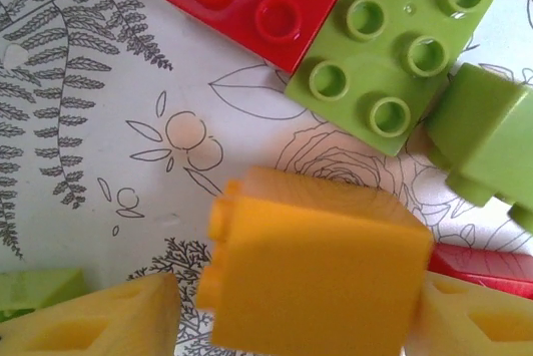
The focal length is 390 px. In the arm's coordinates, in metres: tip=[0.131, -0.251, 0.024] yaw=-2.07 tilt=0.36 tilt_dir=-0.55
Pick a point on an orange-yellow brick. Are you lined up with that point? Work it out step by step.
Orange-yellow brick: pixel (317, 266)
Going straight down, the gripper lands at: (287, 288)
Gap right in the image ≈ 0.005 m
Gap up in the image ≈ 0.014 m
Image right, in the arm's axes = (cos(yaw), sin(yaw)) = (cos(-2.07), sin(-2.07)) = (-0.479, -0.878)
Image up, in the arm's axes = (-sin(yaw), cos(yaw)) = (0.878, -0.479)
Move = gap right · image right + gap up · image up = 0.005 · (-0.479, -0.878) + 0.014 · (0.878, -0.479) = (0.010, -0.011) m
Target = tip + move = (0.131, -0.251) + (0.010, -0.011) = (0.141, -0.262) m
Distance to move = √(0.010² + (-0.011)²) = 0.015 m
Lined up (within 0.02 m)? 0.015 < 0.02, so yes
